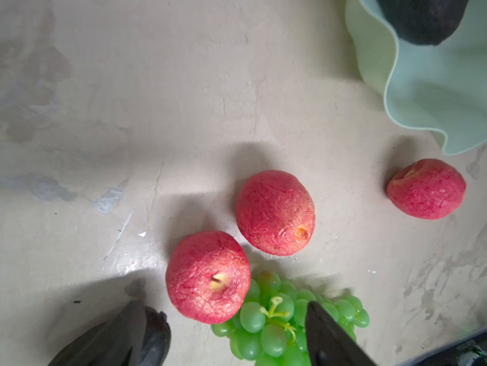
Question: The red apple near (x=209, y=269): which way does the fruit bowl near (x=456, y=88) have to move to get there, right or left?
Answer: Left

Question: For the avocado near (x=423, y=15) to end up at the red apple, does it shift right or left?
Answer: Left

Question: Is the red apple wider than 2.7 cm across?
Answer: Yes

